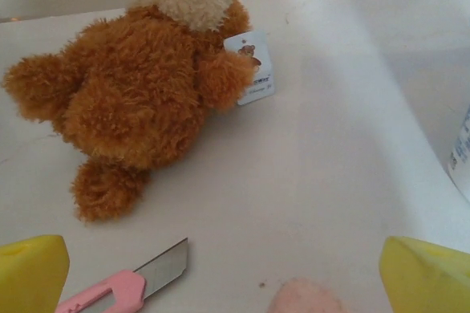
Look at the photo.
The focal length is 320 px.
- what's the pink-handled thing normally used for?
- It's used for cutting things like paper, tape or cardboard.
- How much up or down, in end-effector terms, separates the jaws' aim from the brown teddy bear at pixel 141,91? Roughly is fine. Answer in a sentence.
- The TCP, moving up or down in the tool frame to center on the brown teddy bear at pixel 141,91, needs to go 17 mm up.
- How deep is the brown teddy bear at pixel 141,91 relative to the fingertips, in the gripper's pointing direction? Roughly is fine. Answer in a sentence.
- Moving straight along its axis, the tool tip reaches the level of the brown teddy bear at pixel 141,91 after 98 mm.
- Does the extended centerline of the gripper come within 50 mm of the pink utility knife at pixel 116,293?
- no
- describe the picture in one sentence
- A fluffy brown stuffed toy with a tag and a pink utility knife lie on a pale surface, with yellow gripper fingers at the bottom corners and a rounded pinkish thing at the bottom edge.
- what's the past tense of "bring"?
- The past tense of "bring" is "brought".
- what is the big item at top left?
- a brown plush toy
